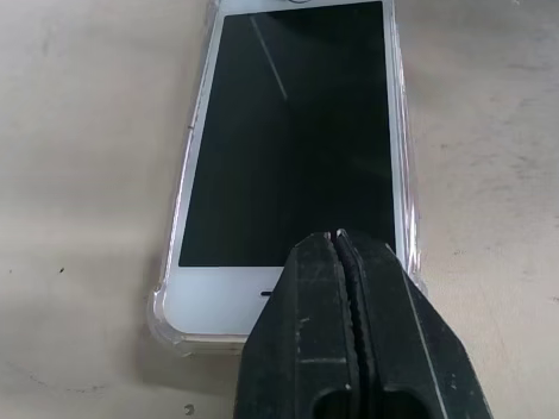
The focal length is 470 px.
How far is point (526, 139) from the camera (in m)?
0.127
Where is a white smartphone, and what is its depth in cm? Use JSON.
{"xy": [338, 180], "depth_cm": 11.8}
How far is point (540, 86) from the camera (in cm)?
13.4
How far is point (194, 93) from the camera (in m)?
0.138
